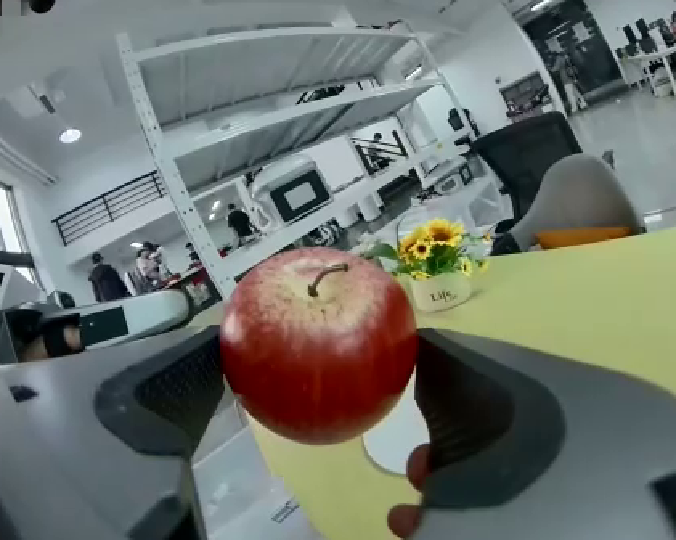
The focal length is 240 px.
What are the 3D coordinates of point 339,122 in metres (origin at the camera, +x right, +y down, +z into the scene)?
(0.023, -0.910, 1.334)

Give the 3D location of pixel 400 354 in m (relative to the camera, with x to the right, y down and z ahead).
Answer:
(0.020, 0.028, 0.080)

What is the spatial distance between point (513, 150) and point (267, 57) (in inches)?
50.51

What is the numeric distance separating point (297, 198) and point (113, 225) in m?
6.487

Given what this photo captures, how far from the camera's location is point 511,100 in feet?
11.096

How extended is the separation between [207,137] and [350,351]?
84.2 cm

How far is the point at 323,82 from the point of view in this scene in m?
1.513

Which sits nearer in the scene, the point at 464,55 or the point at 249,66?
the point at 249,66

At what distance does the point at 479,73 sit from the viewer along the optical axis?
11.437ft

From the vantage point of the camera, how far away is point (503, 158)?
3.204 feet

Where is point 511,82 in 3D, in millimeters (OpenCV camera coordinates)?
(3366, -3231, 3164)

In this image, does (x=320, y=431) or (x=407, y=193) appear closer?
(x=320, y=431)

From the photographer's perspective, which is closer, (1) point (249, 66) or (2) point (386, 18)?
(1) point (249, 66)

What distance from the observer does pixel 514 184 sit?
106.5cm

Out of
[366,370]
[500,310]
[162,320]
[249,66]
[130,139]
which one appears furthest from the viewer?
[130,139]

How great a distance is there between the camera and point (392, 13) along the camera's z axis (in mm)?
1935

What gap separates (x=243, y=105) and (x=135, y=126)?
570.2 centimetres

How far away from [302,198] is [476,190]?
1302 millimetres

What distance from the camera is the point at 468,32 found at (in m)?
3.078

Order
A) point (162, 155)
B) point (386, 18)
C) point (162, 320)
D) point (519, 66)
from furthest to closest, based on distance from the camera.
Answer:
point (519, 66), point (386, 18), point (162, 155), point (162, 320)

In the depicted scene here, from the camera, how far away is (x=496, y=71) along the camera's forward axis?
321.7 centimetres

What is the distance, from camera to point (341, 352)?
71 millimetres

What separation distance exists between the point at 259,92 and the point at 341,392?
66.69 inches
